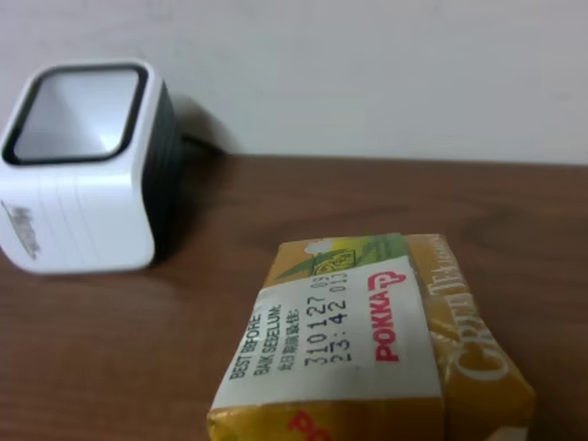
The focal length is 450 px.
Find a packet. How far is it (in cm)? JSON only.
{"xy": [375, 398], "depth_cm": 5.9}
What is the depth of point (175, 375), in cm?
21.9
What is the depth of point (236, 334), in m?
0.24
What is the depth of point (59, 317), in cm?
24.9
